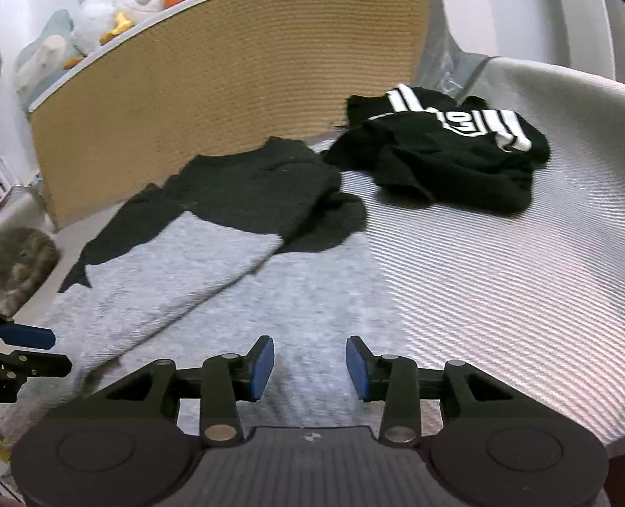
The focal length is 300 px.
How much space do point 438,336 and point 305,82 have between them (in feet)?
1.878

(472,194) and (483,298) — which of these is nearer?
(483,298)

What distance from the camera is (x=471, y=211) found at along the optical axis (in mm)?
297

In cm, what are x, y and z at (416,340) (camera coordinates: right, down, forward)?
(6.9, 5.7, 18.7)

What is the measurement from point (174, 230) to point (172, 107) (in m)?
0.387

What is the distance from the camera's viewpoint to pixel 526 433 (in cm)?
4.4

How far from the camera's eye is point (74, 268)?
0.378 meters

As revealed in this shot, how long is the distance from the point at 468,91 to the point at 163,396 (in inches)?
26.16

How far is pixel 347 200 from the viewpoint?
33.1cm

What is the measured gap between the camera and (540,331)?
163 millimetres

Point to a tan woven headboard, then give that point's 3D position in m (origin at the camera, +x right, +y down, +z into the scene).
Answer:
(227,99), at (-0.182, -0.340, 0.585)

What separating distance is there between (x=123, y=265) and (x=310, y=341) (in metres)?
0.299

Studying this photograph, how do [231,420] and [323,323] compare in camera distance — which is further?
[323,323]

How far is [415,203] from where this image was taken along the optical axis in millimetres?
335

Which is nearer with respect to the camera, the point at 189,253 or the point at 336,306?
the point at 336,306

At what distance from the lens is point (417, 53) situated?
52.2 cm

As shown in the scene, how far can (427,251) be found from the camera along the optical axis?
0.855 ft

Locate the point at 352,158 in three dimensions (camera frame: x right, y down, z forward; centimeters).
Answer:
(6.0, -14.2, 43.3)
